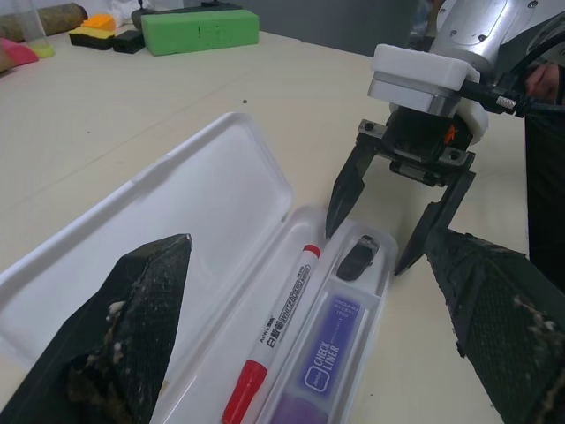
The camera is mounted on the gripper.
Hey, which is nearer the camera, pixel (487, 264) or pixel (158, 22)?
Pixel (487, 264).
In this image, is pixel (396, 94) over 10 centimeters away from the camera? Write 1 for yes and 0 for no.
1
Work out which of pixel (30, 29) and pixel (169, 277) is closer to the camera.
Pixel (169, 277).
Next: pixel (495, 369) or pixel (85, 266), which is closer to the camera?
Pixel (495, 369).
